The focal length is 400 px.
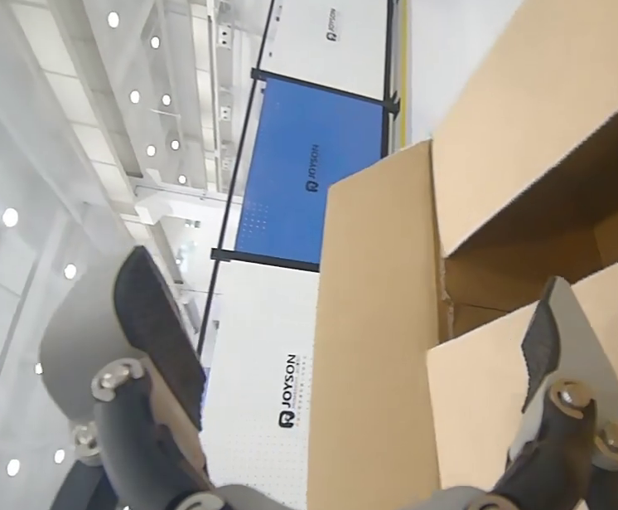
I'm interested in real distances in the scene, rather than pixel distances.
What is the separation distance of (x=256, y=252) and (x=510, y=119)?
92.38 inches

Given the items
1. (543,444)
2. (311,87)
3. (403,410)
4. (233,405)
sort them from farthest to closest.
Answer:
(311,87) > (233,405) > (403,410) > (543,444)

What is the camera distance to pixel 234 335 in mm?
2339

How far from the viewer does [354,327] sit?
315mm

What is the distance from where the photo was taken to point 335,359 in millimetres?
320

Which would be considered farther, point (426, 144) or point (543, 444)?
point (426, 144)

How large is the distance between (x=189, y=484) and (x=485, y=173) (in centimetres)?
23.4

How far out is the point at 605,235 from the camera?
0.30 meters

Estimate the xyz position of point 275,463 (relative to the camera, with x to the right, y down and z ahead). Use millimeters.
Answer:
(-183, 1126, 2133)

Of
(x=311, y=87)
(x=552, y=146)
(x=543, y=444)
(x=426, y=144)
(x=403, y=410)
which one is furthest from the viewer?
(x=311, y=87)

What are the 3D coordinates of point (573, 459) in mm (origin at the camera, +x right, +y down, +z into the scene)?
(47, 37, 65)

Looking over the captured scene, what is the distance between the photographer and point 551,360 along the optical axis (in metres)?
0.09

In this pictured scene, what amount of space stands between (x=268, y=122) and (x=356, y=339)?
9.003 ft

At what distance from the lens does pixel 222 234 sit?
8.308 feet

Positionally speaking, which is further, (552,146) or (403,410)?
(403,410)

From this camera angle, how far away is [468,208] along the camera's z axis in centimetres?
25.4

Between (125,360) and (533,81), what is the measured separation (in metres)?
0.23

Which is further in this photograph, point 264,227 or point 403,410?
point 264,227

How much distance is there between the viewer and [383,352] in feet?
0.94

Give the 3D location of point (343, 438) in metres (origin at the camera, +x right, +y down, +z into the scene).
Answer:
(0.025, 0.135, 0.287)

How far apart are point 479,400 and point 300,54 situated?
3.29 metres

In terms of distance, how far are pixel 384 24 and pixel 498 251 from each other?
11.966 feet

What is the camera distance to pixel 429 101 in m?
2.45
